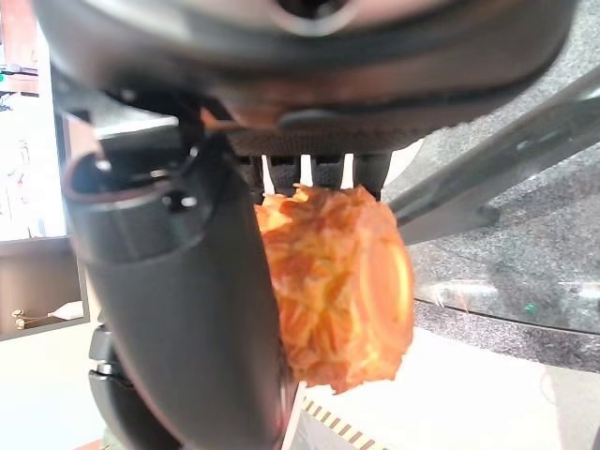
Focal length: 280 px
1. Along the viewing direction, how far away is the spot at pixel (x=461, y=209)? Use cm. Answer in a sentence.
I'd estimate 28.8 centimeters.
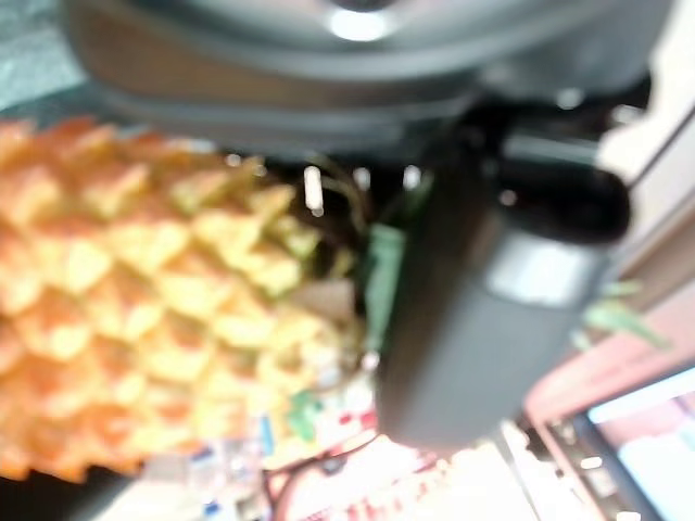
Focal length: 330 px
2. Along the viewing direction, how far away is the spot at pixel (x=581, y=47)? Use cm. Answer in a sentence.
I'd estimate 4.2 centimeters.
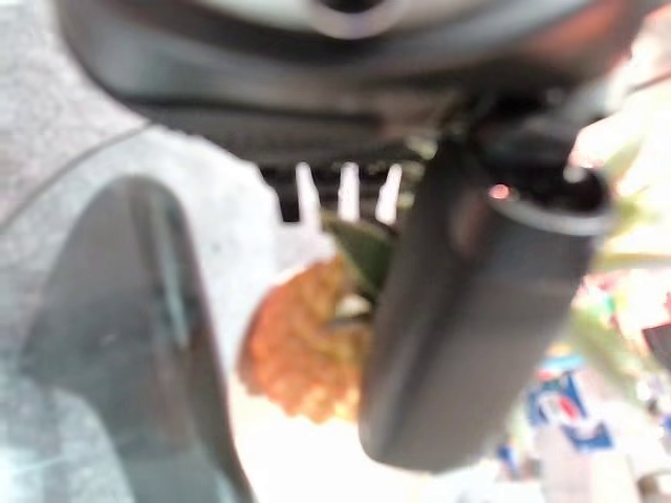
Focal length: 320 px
3. Along the viewing direction, how far away is the spot at pixel (x=467, y=266)? Use cm. Answer in a sentence.
I'd estimate 5.0 centimeters.
